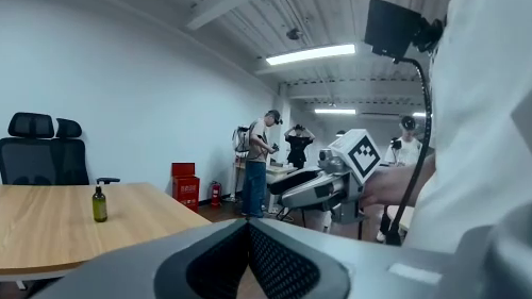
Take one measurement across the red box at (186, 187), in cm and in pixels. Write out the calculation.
Actual size: about 30.8 cm
Edges: (172, 187), (199, 187)
Size in the image = 199 - 172 = 27 px
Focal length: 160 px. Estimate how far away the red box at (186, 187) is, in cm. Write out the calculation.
Distance = focal length * actual size / size in the image = 160 * 30.8 / 27 = 182.5 cm
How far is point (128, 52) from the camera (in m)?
1.184
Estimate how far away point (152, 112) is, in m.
1.500
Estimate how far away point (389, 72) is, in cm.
238.6
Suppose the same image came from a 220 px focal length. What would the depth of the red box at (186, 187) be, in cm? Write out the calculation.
Distance = focal length * actual size / size in the image = 220 * 30.8 / 27 = 251.0 cm
